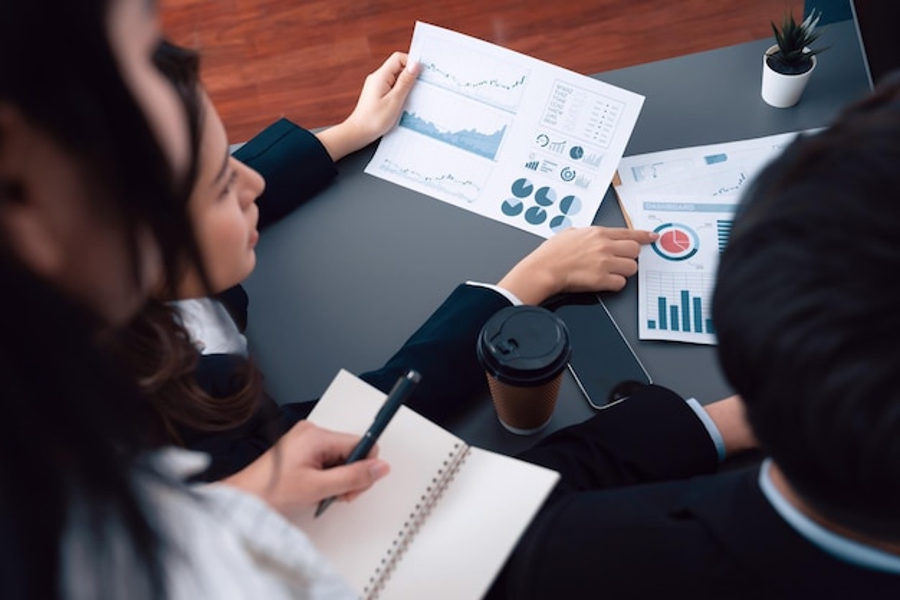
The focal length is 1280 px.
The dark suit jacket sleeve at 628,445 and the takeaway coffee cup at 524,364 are 0.5 feet apart.
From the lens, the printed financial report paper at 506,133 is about 4.9 feet away.
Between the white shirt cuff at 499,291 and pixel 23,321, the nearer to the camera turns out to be pixel 23,321.
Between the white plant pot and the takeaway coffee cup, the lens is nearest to the takeaway coffee cup.
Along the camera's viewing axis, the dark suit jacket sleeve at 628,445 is 4.2 feet out.
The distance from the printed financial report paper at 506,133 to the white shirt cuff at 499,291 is 0.8 feet.
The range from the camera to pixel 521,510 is 3.9 feet.
